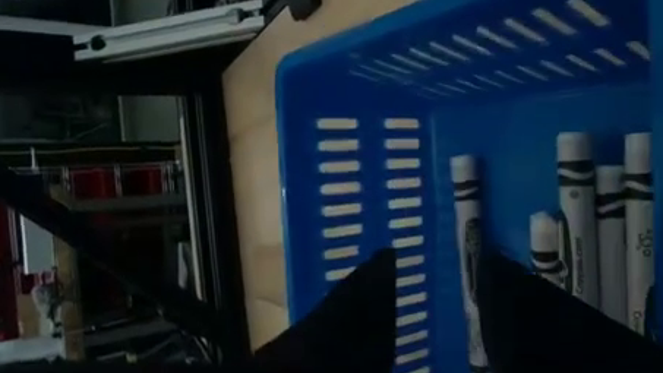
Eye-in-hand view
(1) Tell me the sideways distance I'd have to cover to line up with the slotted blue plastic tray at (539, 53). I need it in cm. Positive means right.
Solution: 2.3
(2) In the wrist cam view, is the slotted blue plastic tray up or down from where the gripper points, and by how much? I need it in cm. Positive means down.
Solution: -4.7
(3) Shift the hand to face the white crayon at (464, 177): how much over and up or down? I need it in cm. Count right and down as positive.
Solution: (1.3, -0.3)
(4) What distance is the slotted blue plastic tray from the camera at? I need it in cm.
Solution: 11.1
